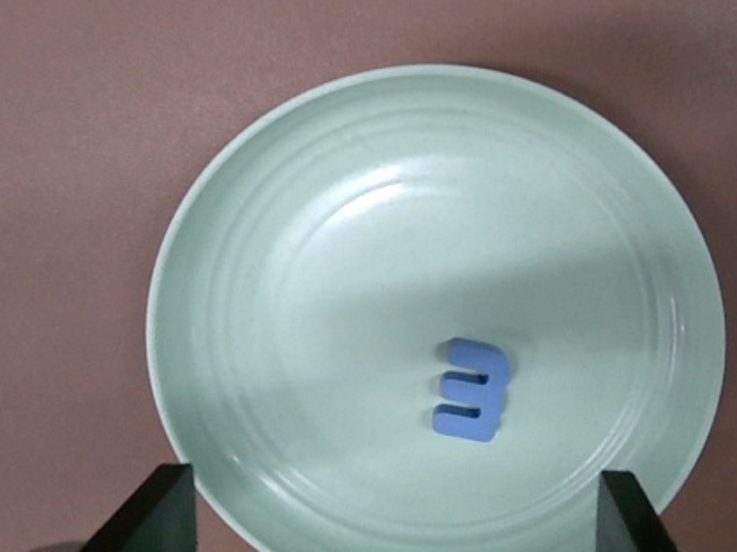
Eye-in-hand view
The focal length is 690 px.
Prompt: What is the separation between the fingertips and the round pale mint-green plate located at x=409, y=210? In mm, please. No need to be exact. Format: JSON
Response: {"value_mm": 113}

